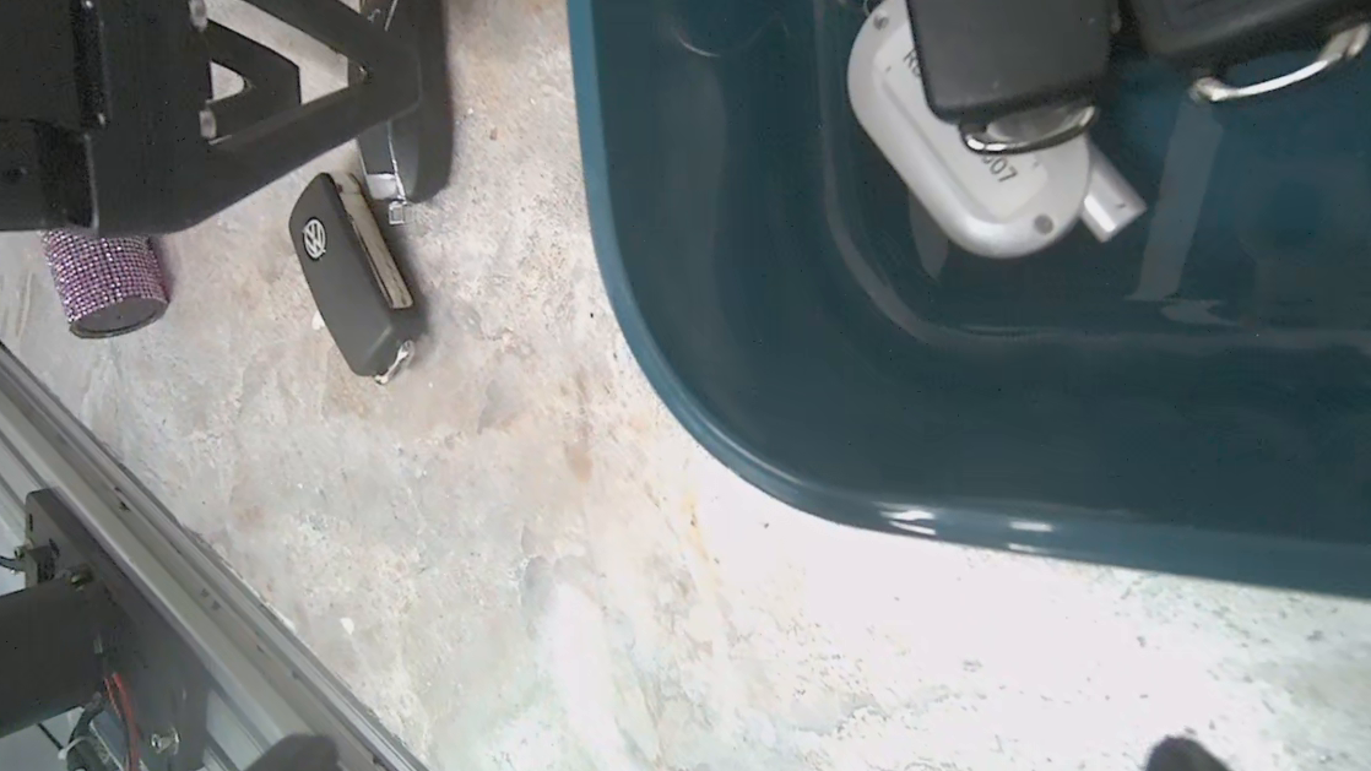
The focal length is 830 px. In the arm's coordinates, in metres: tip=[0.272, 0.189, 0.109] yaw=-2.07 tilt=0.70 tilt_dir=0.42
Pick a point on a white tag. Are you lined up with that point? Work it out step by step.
White tag: pixel (938, 159)
Going straight down, the gripper lands at: (998, 521)
Offset right in the picture ~ -0.007 m
Offset up in the picture ~ 0.070 m
Picture right, in the arm's axes = (cos(yaw), sin(yaw)) = (cos(-2.07), sin(-2.07)) = (-0.479, -0.878)
Picture up, in the arm's axes = (-sin(yaw), cos(yaw)) = (0.878, -0.479)
Move = offset right * picture right + offset up * picture up = -0.007 * (-0.479, -0.878) + 0.070 * (0.878, -0.479) = (0.065, -0.027) m
Target = tip + move = (0.272, 0.189) + (0.065, -0.027) = (0.337, 0.162) m
Length of the move = sqrt(0.065**2 + (-0.027)**2) = 0.070 m
Lined up (within 0.02 m)? 0.070 >= 0.02, so no
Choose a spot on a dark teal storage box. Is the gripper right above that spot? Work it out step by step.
Dark teal storage box: pixel (610, 159)
Going straight down, the gripper lands at: (998, 521)
Offset right in the picture ~ -0.047 m
Offset up in the picture ~ 0.068 m
Picture right, in the arm's axes = (cos(yaw), sin(yaw)) = (cos(-2.07), sin(-2.07)) = (-0.479, -0.878)
Picture up, in the arm's axes = (-sin(yaw), cos(yaw)) = (0.878, -0.479)
Move = offset right * picture right + offset up * picture up = -0.047 * (-0.479, -0.878) + 0.068 * (0.878, -0.479) = (0.082, 0.009) m
Target = tip + move = (0.272, 0.189) + (0.082, 0.009) = (0.354, 0.198) m
Length of the move = sqrt(0.082**2 + 0.009**2) = 0.082 m
Lined up (within 0.02 m)? 0.082 >= 0.02, so no
